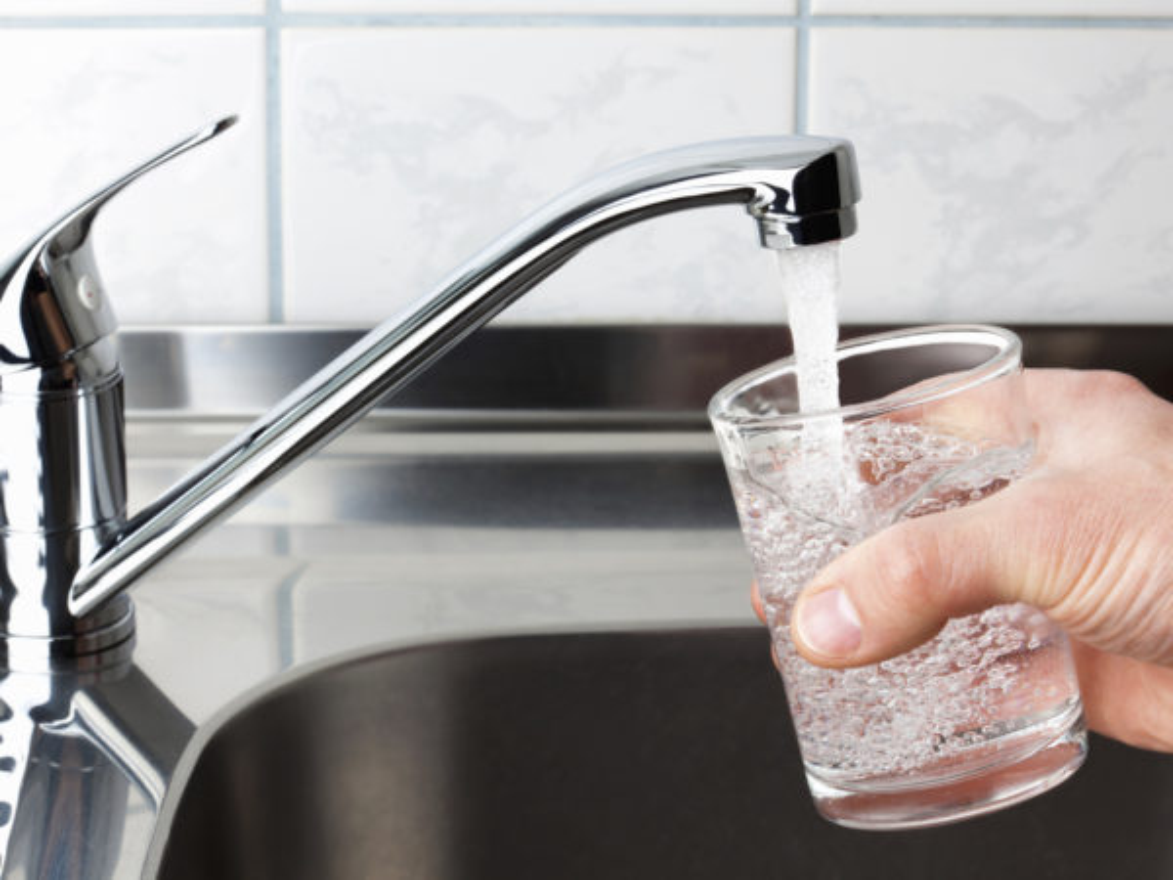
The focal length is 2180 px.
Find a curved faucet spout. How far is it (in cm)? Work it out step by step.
Pixel: (468, 302)
Edges: (69, 595), (843, 143)
Size in the image = √((843 - 69)² + (595 - 143)²) = 896 px
True size ≈ 20.5 cm
Distance from the camera = focal length × true size / size in the image = 2180 × 20.5 / 896 = 49.9 cm
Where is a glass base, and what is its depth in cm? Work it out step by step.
Pixel: (955, 787)
Edges: (824, 816), (1086, 755)
Size in the image = √((1086 - 824)² + (816 - 755)²) = 269 px
True size ≈ 6.1 cm
Distance from the camera = focal length × true size / size in the image = 2180 × 6.1 / 269 = 49.4 cm
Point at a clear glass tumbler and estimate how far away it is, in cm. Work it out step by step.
Pixel: (859, 489)
Edges: (851, 341), (956, 818)
Size in the image = √((956 - 851)² + (818 - 341)²) = 488 px
True size ≈ 10.9 cm
Distance from the camera = focal length × true size / size in the image = 2180 × 10.9 / 488 = 48.7 cm
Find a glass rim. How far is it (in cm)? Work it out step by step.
Pixel: (896, 399)
Edges: (708, 411), (1021, 345)
Size in the image = √((1021 - 708)² + (411 - 345)²) = 320 px
True size ≈ 7.0 cm
Distance from the camera = focal length × true size / size in the image = 2180 × 7.0 / 320 = 47.7 cm
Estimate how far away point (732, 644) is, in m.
0.641
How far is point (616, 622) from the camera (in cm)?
63.9
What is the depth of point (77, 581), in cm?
56.7
